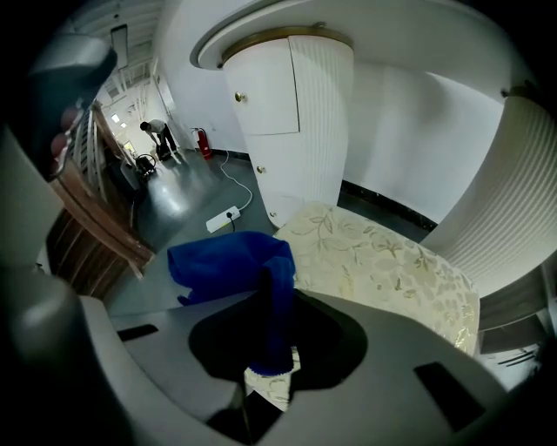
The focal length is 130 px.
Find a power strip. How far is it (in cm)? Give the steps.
Position in the image: (221, 220)
Edge pixels: (207, 227), (239, 210)
Size in pixels = sqrt((239 - 207)^2 + (227 - 210)^2) = 36 px
True size ≈ 23.2 cm
Distance from the camera = focal length * true size / size in pixels = 130 * 23.2 / 36 = 83.8 cm
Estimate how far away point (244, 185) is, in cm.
104.7
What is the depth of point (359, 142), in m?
0.547
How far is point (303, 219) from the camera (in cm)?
17.9
